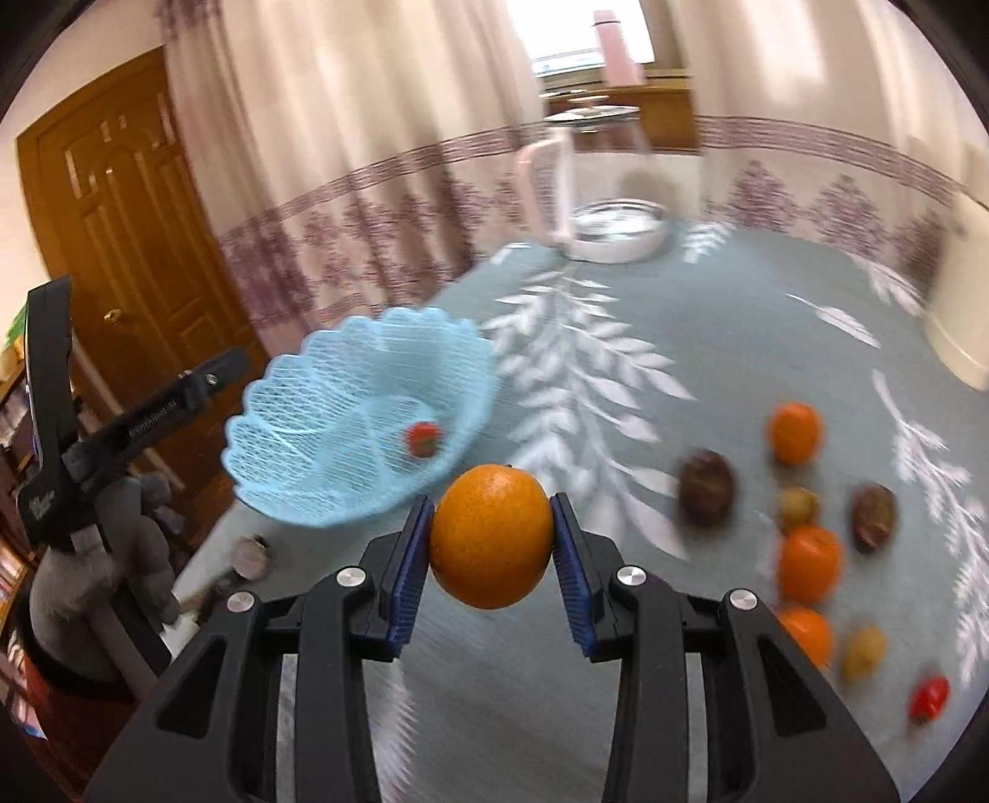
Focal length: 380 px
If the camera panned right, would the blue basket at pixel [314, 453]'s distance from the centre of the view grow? yes
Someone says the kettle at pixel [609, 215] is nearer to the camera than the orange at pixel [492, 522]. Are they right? no
